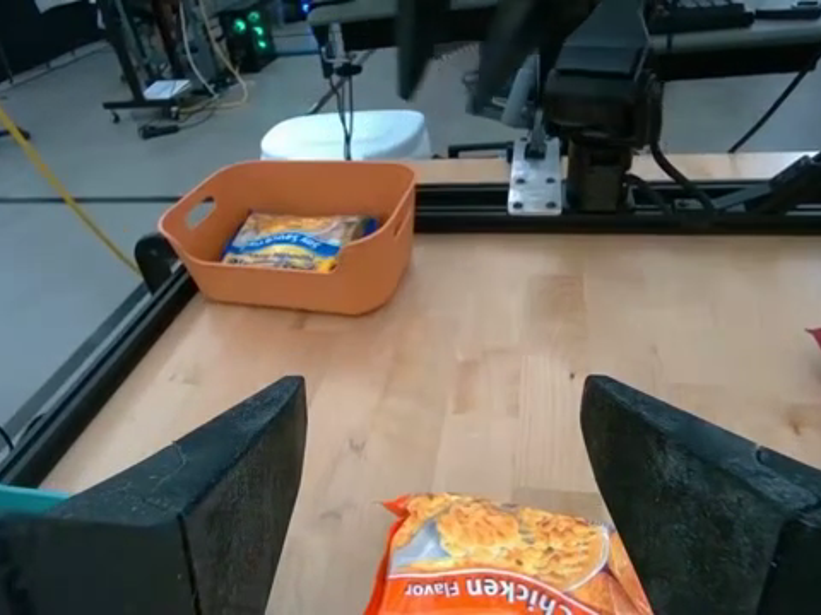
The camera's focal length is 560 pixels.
**Question:** Along the tool's pointing axis, how far past the tip is the orange bin at (291, 238)?
**Answer:** 39.7 cm.

**Question:** Sideways move to line up with the orange bin at (291, 238), please.
**Answer:** Left by 11.0 cm.

**Question:** Compute the lateral displacement of the orange packet at (500, 556) from the center of the fingertips.
**Answer:** Right by 3.5 cm.

**Question:** How far is it, along the gripper's heading, from the fingertips to the orange packet at (500, 556)?
**Answer:** 10.2 cm.

**Question:** in gripper-cam coordinates, is the orange packet at (500, 556) an up move or a down move?
**Answer:** Down.

